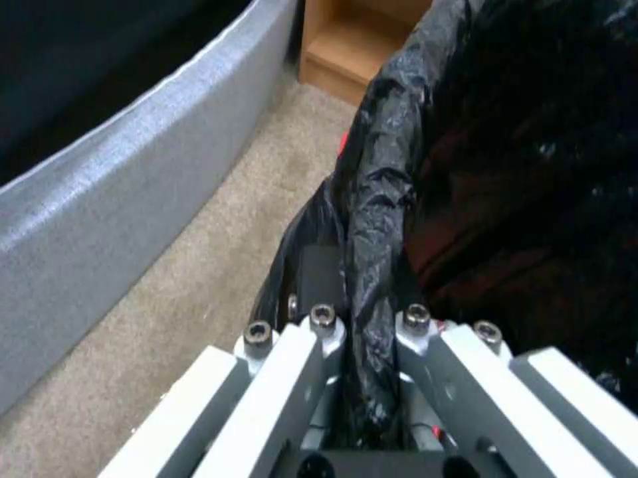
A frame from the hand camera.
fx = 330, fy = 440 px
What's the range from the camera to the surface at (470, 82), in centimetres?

About 16.8 centimetres

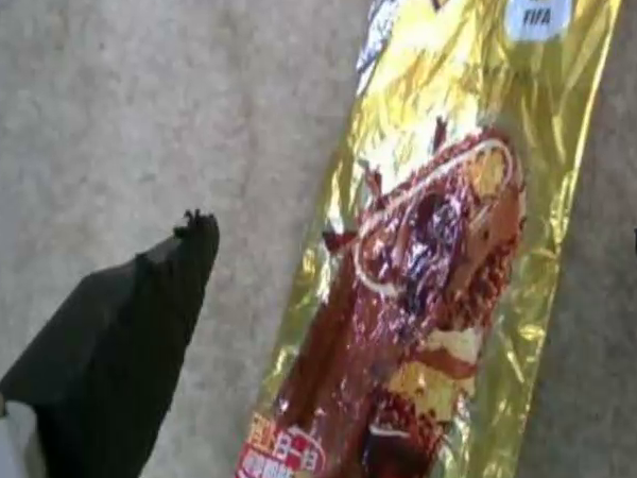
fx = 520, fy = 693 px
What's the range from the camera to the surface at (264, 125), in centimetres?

About 16.8 centimetres

